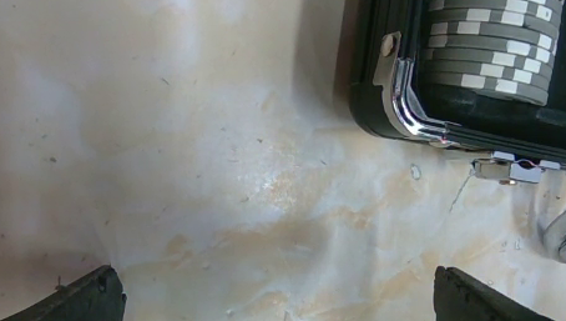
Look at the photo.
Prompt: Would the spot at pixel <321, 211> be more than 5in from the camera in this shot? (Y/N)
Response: Y

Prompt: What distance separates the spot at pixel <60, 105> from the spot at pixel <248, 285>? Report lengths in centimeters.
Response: 7.6cm

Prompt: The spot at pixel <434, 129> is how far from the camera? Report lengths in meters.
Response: 0.150m

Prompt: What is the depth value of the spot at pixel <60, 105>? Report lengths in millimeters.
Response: 145mm

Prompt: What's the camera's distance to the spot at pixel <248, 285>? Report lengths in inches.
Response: 6.6in

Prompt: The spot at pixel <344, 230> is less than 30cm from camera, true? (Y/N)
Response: Y

